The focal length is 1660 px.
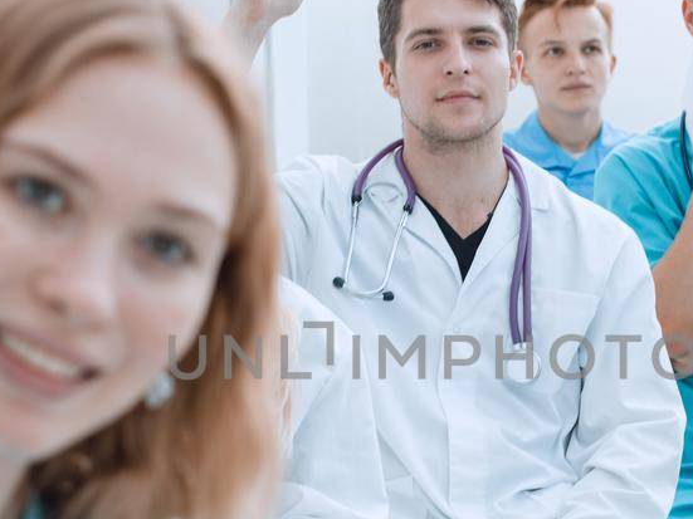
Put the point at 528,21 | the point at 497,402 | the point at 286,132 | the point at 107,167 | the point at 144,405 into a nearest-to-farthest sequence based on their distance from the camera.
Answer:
the point at 107,167
the point at 144,405
the point at 497,402
the point at 528,21
the point at 286,132

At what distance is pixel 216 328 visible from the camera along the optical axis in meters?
0.83

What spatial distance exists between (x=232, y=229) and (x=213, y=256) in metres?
0.05

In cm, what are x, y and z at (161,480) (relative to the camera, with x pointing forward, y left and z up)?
(85, 9, -11)

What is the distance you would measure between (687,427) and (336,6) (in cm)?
210

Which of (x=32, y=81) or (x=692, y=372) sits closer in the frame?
(x=32, y=81)

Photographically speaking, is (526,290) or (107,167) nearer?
(107,167)

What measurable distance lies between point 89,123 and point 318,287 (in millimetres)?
1682

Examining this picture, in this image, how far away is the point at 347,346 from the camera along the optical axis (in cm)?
207

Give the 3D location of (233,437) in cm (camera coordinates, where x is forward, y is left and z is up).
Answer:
(86, 6, -9)

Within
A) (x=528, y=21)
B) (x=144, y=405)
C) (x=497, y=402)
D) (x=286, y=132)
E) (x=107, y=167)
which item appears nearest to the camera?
(x=107, y=167)

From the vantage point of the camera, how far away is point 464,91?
2386 millimetres

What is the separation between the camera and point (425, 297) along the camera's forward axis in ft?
7.77

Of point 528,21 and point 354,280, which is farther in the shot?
point 528,21

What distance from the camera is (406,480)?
224 centimetres

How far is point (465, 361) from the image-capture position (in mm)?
2335

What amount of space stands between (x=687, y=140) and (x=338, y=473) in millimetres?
914

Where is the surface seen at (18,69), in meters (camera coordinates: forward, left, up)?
(0.71, 0.14, 0.08)

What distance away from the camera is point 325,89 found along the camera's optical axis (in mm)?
4340

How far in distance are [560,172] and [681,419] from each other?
1320 millimetres

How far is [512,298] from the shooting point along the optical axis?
2.33 metres

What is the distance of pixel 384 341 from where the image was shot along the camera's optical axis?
2.33 meters

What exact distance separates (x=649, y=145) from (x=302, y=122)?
5.81 feet
